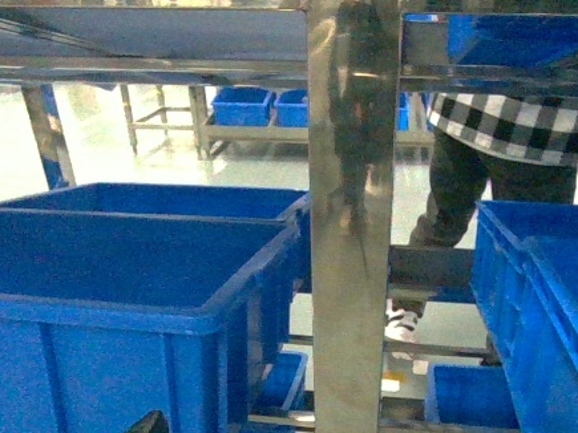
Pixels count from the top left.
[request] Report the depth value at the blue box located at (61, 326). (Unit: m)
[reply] 0.402
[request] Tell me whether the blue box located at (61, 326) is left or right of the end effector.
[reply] left
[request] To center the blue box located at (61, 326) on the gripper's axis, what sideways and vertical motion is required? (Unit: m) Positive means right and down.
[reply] (-0.221, 0.153)
